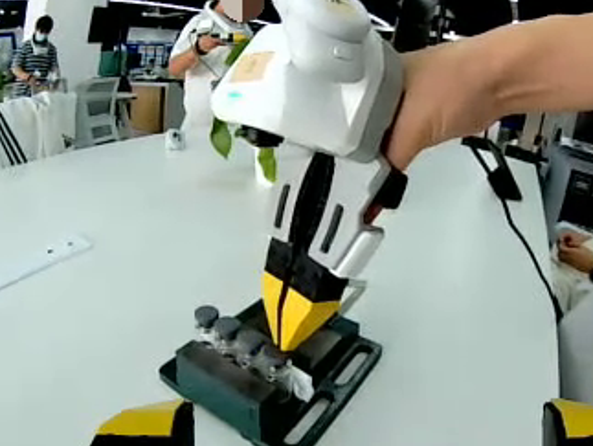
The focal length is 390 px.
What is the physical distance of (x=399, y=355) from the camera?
1.056 ft

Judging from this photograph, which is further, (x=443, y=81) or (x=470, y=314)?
(x=470, y=314)

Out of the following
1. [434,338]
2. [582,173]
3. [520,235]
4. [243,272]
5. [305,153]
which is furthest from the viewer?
[582,173]

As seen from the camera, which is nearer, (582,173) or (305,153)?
(305,153)

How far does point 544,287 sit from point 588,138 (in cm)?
299.2

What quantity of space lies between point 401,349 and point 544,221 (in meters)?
0.590

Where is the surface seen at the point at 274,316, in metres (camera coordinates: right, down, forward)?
(-0.014, 0.055, 0.225)

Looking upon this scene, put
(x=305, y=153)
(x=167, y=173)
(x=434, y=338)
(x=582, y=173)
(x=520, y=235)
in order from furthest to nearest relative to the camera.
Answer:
(x=582, y=173) → (x=167, y=173) → (x=520, y=235) → (x=434, y=338) → (x=305, y=153)

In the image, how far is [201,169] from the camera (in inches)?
32.14

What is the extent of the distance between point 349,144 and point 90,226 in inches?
19.11

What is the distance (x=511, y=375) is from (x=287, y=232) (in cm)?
25.2

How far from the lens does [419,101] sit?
17.2 cm

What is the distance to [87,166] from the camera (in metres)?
0.791

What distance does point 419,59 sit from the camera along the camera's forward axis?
0.174 m

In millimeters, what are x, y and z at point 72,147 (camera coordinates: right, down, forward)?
(-637, -213, 939)

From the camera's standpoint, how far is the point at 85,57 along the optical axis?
385.4cm

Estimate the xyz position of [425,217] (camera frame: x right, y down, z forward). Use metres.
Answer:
(0.227, -0.011, 0.657)

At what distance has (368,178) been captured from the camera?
181mm

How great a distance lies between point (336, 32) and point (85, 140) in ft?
3.549

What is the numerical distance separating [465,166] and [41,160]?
1.242 m

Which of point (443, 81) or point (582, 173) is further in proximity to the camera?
point (582, 173)

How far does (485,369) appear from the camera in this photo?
30.3 centimetres

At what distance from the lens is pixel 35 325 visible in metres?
0.313
